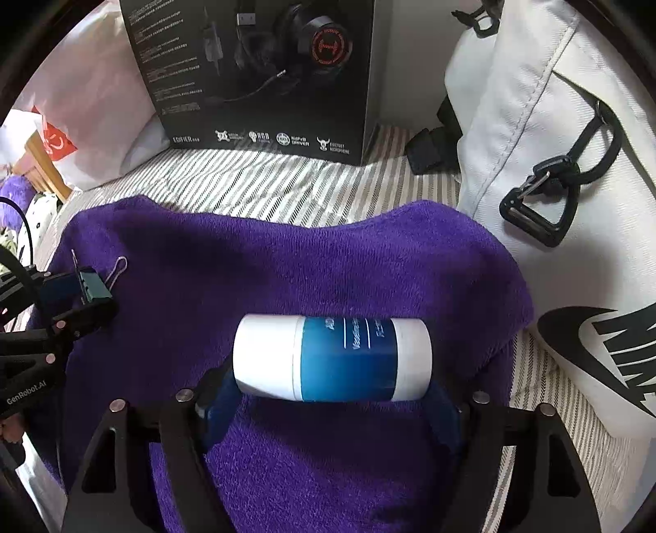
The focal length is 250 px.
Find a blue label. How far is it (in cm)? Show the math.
Position in the image: (349, 358)
Opposite edges: (300, 359), (397, 360)
Apparent size = sqrt((397 - 300)^2 + (360 - 359)^2) = 97 px
Real size: about 3.4 cm
Depth = focal length * real size / apparent size = 250 * 3.4 / 97 = 8.8 cm
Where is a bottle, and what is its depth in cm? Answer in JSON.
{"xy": [285, 358], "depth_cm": 8.4}
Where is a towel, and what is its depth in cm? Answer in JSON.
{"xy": [290, 467], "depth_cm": 9.3}
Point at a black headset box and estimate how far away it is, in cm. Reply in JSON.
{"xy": [281, 76], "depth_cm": 12.8}
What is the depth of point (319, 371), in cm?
8.3
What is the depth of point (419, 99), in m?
0.184
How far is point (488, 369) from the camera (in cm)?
8.9
